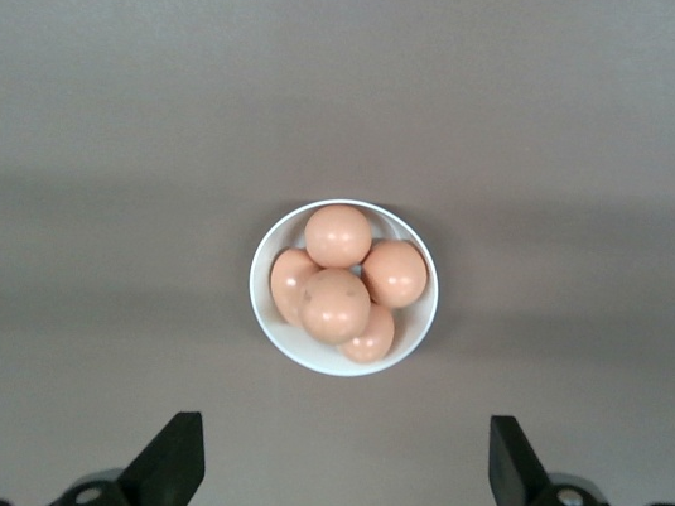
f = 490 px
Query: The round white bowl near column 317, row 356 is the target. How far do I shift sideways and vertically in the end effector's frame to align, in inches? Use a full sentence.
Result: To line the gripper up with the round white bowl near column 317, row 356 in its own frame, it should move 1.3 in left and 1.3 in down.
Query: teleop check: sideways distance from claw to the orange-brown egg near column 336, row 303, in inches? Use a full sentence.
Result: Taken left-right from the claw, the orange-brown egg near column 336, row 303 is located 0.6 in left.
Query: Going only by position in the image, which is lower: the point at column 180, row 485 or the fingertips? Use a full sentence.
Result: The point at column 180, row 485 is lower in the image.
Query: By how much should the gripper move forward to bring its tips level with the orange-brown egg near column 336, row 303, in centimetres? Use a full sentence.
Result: The orange-brown egg near column 336, row 303 lies ahead of the gripper tips, along the gripper axis, by 11.4 cm.
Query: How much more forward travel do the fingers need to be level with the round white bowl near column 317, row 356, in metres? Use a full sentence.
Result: Projected onto the approach axis, the distance from the fingertips to the round white bowl near column 317, row 356 comes to 0.166 m.
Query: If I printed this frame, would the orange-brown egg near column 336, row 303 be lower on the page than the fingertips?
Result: No.
